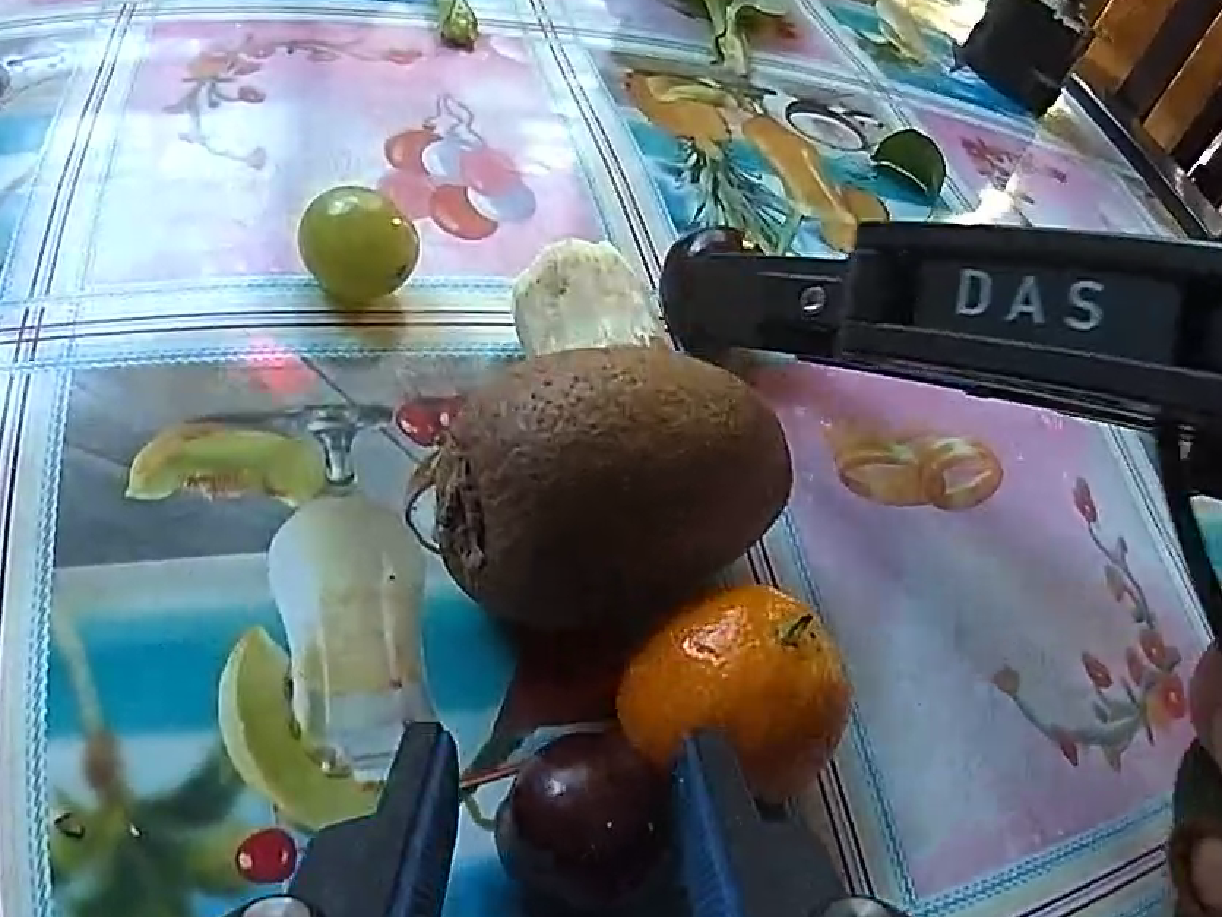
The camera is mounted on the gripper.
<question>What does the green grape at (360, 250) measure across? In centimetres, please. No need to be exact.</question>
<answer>~2 cm</answer>
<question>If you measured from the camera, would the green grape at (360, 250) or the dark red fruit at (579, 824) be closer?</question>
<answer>the dark red fruit</answer>
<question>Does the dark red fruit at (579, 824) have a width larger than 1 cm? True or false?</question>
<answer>true</answer>
